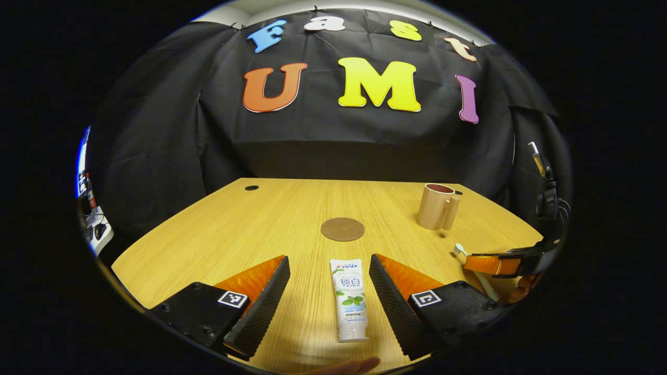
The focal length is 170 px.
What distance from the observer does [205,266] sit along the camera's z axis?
0.18 m

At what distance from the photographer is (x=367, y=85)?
533 mm

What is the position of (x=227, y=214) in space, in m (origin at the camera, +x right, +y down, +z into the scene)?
(-0.265, 0.068, 0.362)

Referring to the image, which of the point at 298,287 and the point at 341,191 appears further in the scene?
the point at 341,191

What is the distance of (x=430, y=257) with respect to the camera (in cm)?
23.6

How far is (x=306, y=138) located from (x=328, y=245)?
478mm

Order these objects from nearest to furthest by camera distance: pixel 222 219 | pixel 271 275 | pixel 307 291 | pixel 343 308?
1. pixel 271 275
2. pixel 343 308
3. pixel 307 291
4. pixel 222 219

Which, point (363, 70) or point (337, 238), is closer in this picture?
point (337, 238)

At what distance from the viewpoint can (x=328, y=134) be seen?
605 millimetres

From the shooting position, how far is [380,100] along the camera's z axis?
1.822ft

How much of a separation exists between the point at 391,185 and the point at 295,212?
1.359ft

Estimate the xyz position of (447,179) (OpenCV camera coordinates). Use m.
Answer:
(0.552, -0.064, 0.656)

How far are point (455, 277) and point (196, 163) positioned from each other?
910mm

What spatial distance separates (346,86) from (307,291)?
724mm

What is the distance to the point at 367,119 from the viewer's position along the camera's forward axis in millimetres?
587

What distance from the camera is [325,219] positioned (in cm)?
37.3

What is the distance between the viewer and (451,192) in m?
0.30

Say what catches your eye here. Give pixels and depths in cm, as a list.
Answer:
- desktop (291, 219): 36.6 cm
